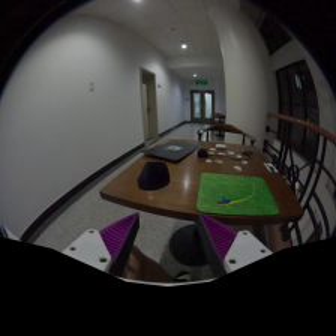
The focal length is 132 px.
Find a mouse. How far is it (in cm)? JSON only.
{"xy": [153, 176], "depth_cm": 41.4}
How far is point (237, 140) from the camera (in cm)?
174.2
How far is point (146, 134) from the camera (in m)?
3.639
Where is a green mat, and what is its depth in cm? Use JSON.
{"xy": [237, 192], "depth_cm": 36.4}
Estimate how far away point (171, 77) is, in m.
4.320
